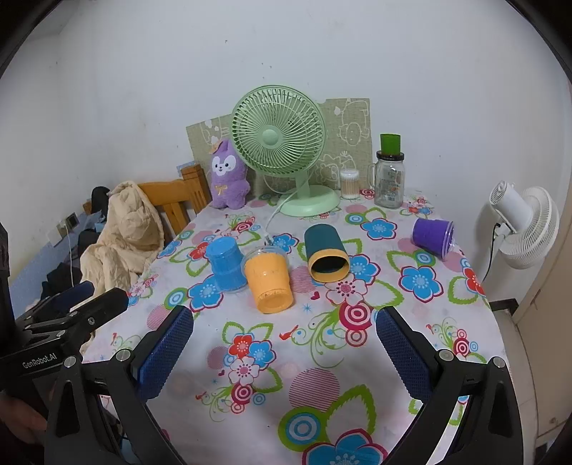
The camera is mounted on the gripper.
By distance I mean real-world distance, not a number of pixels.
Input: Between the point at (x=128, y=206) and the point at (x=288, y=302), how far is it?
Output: 75.8cm
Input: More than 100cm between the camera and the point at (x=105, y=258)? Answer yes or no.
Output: No
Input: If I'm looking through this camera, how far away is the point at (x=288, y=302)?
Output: 31.1cm
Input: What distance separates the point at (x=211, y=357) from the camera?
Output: 26.7cm
